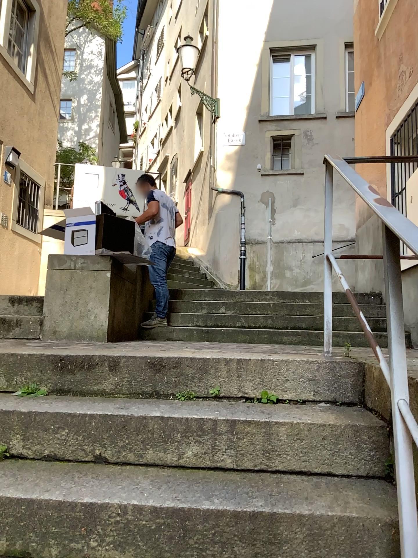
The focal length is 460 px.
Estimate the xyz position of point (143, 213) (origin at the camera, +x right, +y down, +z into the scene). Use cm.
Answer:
(-69, -67, 486)

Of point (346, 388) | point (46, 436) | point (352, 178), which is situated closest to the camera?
point (352, 178)

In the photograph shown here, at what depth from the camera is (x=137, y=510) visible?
1.27 m

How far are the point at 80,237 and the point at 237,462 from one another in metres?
2.60

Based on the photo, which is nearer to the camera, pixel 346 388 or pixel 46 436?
pixel 46 436

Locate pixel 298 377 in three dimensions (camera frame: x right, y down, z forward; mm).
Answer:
(357, 402, 1875)

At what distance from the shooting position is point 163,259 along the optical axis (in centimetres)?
488

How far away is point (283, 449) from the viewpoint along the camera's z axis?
60.4 inches

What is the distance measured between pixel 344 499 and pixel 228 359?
759 mm

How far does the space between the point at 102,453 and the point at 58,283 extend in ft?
7.20

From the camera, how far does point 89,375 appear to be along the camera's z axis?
6.35ft

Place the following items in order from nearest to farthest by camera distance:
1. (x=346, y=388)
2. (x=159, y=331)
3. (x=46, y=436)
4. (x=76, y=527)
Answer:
1. (x=76, y=527)
2. (x=46, y=436)
3. (x=346, y=388)
4. (x=159, y=331)

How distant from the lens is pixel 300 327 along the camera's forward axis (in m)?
4.73

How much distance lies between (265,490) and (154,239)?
12.2ft

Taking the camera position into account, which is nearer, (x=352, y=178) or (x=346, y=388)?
(x=352, y=178)

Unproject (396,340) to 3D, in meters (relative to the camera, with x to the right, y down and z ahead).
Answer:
(0.43, 0.14, 1.06)

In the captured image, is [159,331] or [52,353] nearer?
[52,353]

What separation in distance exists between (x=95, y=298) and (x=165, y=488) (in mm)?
2356

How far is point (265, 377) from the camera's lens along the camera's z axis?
6.20 feet

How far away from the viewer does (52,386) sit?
190 cm

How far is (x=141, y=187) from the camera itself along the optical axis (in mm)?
4777

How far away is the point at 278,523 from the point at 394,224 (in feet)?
2.72

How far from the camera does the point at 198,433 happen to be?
156 centimetres
